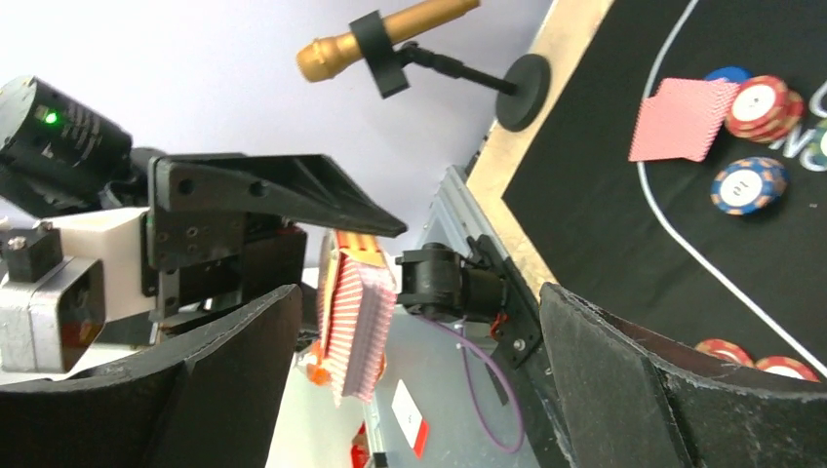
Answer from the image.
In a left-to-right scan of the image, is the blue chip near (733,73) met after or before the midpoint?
after

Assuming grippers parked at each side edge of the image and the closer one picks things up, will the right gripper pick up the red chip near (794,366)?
yes

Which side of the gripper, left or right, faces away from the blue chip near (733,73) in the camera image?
left

